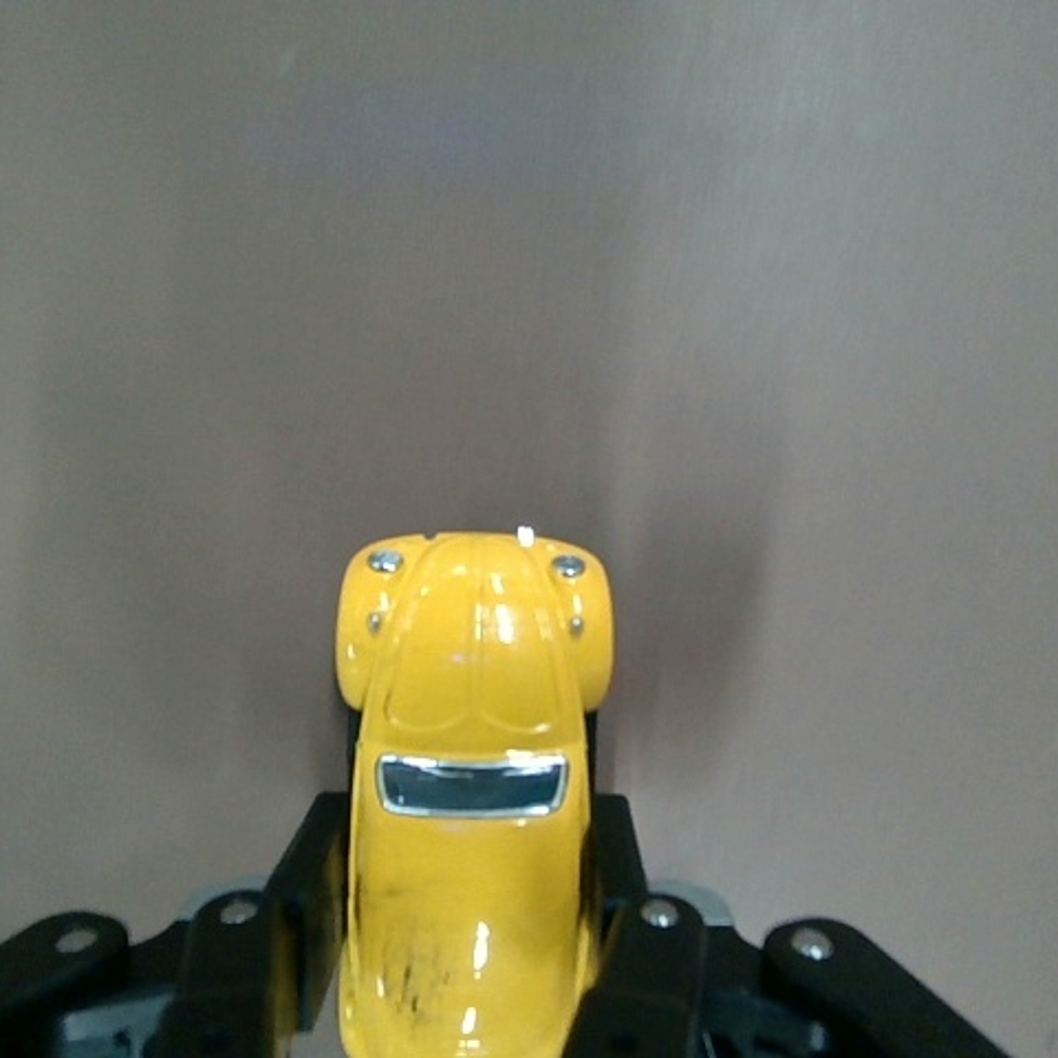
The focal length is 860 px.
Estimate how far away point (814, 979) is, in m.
0.100
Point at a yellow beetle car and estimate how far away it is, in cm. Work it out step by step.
Position in the image: (474, 638)
Edges: (353, 793), (589, 793)
Size in pixels = 589 - 353 = 236 px
True size ≈ 3.8 cm
Distance from the camera = focal length * true size / size in pixels = 860 * 3.8 / 236 = 13.8 cm
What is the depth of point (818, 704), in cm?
15.3
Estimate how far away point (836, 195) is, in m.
0.149
